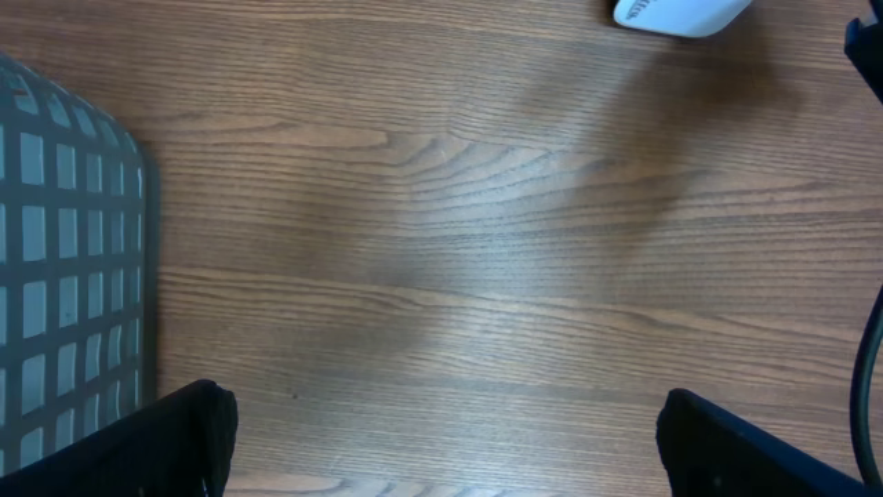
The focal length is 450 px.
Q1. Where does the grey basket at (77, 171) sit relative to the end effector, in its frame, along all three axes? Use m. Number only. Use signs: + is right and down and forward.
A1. -0.196, -0.005, 0.161

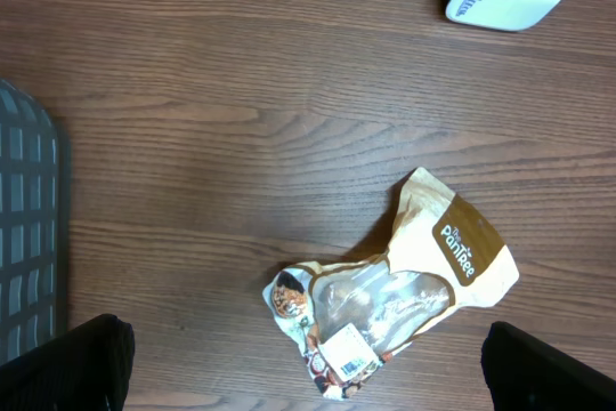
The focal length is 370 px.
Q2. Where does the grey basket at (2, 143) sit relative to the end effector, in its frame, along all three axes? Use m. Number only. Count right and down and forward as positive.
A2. -0.196, -0.005, 0.161

